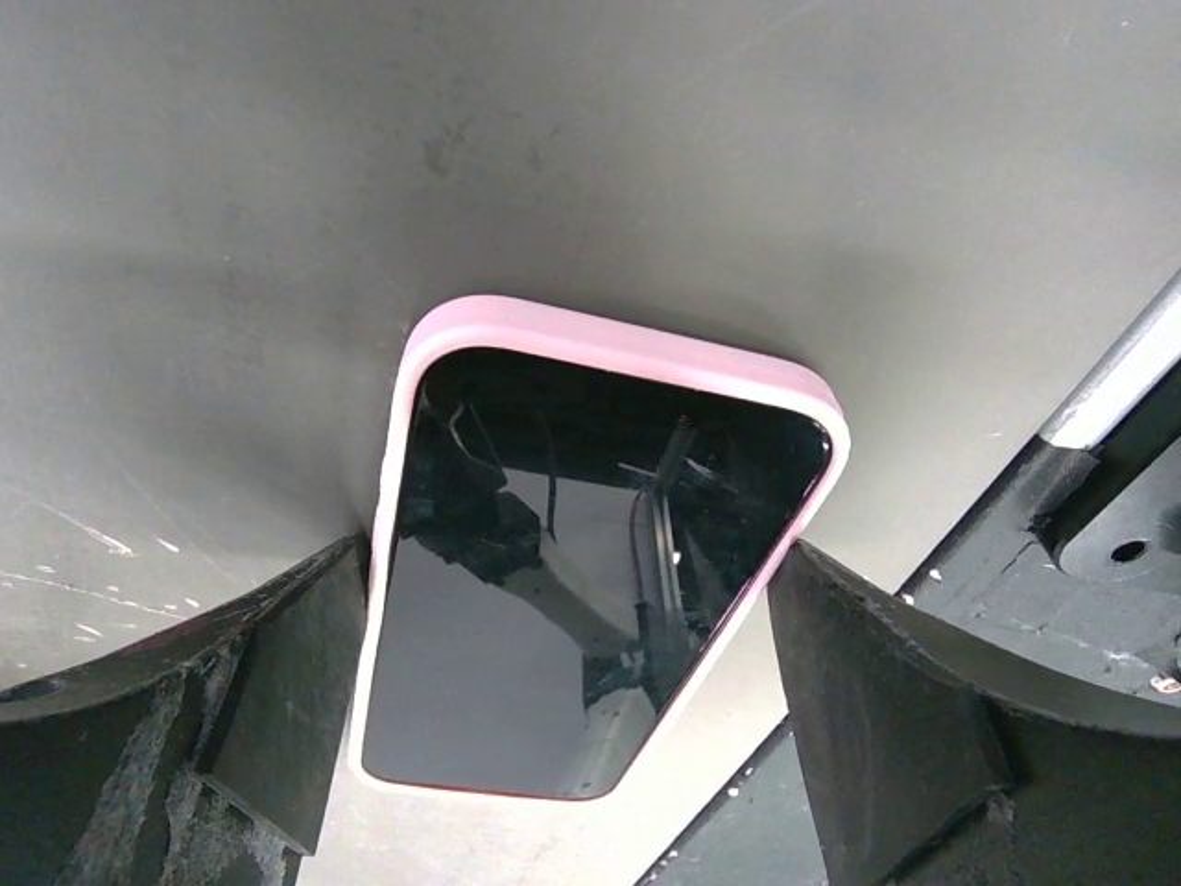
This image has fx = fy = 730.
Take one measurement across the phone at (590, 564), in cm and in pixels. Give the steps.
Actual span ~ 7.5 cm
Opposite edges: (374, 530), (755, 590)
Span in the image = sqrt((755 - 374)**2 + (590 - 530)**2) = 386 px
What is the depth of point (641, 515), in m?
0.130
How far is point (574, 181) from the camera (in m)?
0.100
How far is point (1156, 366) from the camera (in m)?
0.124
